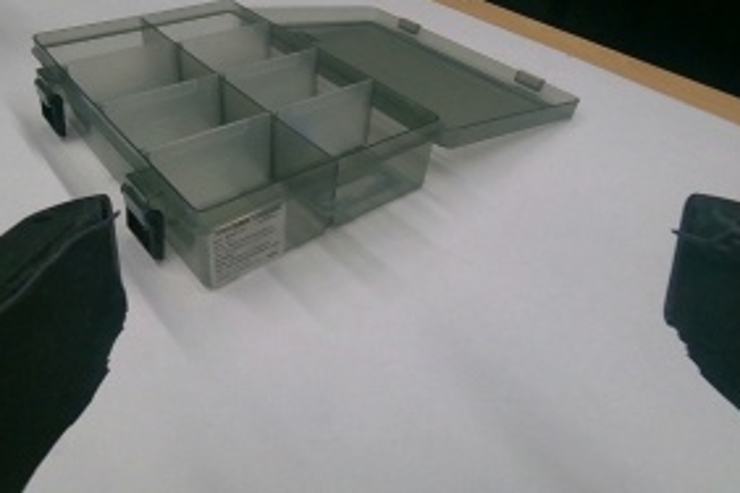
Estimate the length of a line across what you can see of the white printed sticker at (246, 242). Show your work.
True span ≈ 3.3 cm
Edges: (210, 261), (283, 224)
Span in the image = √((283 − 210)² + (261 − 224)²) = 82 px
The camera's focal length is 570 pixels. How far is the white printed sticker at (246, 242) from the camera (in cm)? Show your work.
Distance = focal length × true span ÷ span in the image = 570 × 3.3 ÷ 82 = 22.9 cm
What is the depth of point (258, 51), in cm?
36.3
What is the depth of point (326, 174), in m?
0.234
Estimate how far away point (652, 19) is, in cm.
137.9
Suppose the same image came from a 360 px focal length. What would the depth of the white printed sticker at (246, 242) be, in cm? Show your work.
Distance = focal length × true span ÷ span in the image = 360 × 3.3 ÷ 82 = 14.5 cm
